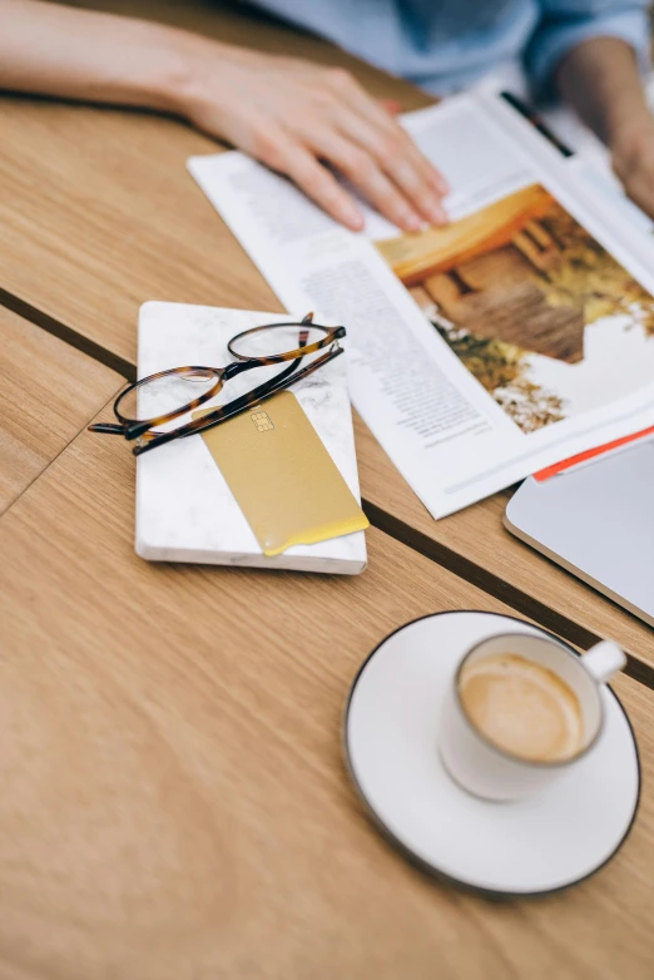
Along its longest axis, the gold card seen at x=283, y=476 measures 88 mm.
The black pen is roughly 8 mm across.
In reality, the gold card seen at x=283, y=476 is 52 mm wide.
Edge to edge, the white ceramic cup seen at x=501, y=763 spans 64 mm.
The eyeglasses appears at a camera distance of 529 mm.
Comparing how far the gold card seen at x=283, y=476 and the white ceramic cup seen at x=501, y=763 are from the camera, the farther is the gold card.
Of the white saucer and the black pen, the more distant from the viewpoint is the black pen.
